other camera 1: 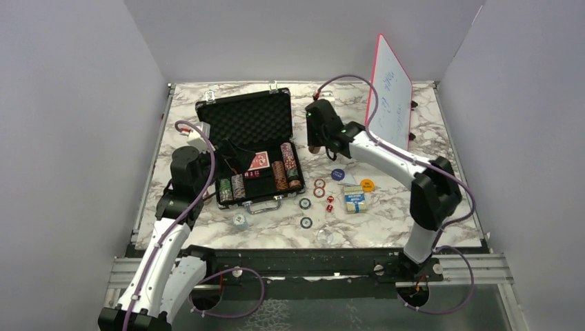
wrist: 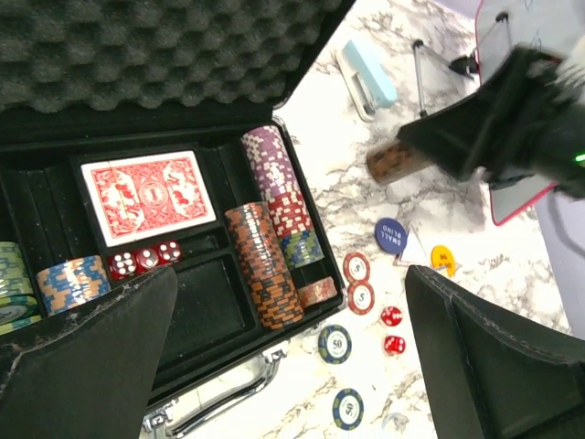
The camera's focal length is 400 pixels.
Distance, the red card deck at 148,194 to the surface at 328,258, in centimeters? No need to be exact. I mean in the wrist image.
18 centimeters
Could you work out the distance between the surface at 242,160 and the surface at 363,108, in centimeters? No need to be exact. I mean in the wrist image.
22 centimeters
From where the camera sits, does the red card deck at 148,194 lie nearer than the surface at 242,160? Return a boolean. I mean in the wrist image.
true
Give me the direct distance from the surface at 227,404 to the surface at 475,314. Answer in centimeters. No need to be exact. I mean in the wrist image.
29 centimeters
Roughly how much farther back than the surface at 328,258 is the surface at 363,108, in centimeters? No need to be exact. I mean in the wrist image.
13 centimeters
